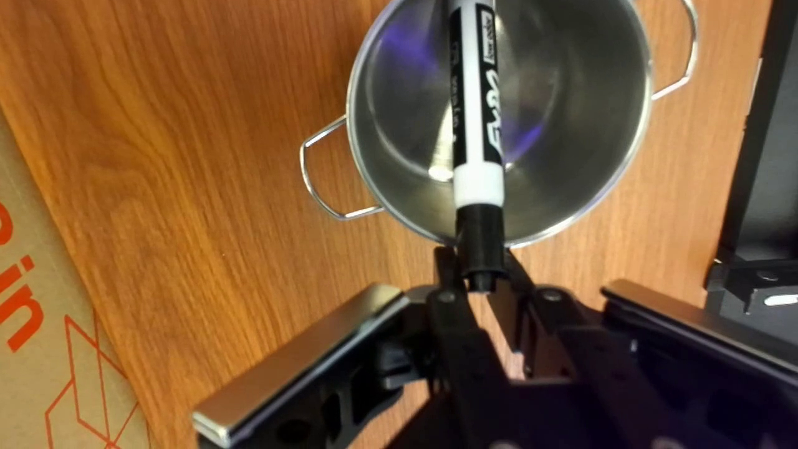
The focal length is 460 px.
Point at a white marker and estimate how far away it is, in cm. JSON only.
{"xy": [477, 125], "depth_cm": 15.8}
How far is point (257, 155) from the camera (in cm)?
21.8
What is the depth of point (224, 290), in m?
0.248
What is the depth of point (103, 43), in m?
0.194
